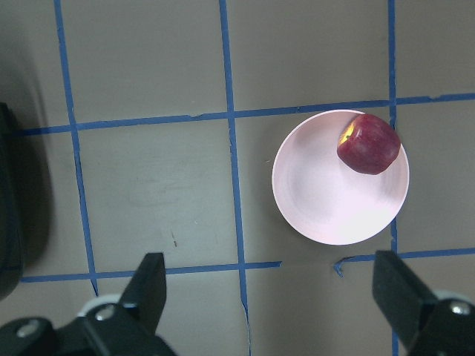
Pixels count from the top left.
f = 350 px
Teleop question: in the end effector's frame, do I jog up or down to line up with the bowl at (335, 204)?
down
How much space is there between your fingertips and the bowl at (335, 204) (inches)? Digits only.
15.3
